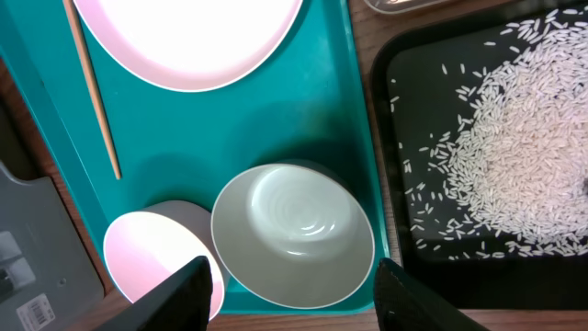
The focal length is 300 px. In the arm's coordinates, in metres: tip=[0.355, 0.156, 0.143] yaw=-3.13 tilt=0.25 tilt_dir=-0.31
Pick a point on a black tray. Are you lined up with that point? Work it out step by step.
Black tray: at (515, 281)
Where the gripper would land: (337, 146)
Offset right in the picture ≈ 0.142 m
Offset up in the picture ≈ -0.096 m
Picture right, in the arm's axes = (cos(yaw), sin(yaw)) = (cos(-3.13), sin(-3.13)) = (-1.000, -0.012)
Picture up, in the arm's axes = (-sin(yaw), cos(yaw)) = (0.012, -1.000)
Move = offset right × picture right + offset up × picture up = 0.142 × (-1.000, -0.012) + (-0.096) × (0.012, -1.000) = (-0.143, 0.094) m
Goal = tip + move = (0.355, 0.156) + (-0.143, 0.094) = (0.212, 0.250) m
Distance to move = √((-0.143)² + 0.094²) = 0.171 m
Lined up (within 0.02 m)? 0.171 ≥ 0.02, so no
